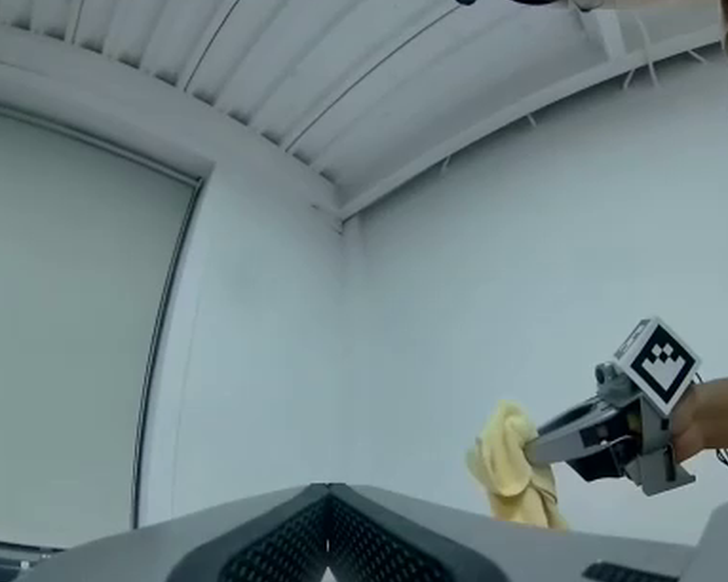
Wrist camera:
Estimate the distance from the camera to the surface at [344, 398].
1.63m
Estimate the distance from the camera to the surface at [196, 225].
1.31m
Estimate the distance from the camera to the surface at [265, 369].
1.31m
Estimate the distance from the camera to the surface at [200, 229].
1.32m
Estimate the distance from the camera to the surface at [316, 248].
1.95m
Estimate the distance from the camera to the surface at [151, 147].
1.32m
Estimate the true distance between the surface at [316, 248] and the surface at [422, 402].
1.20m
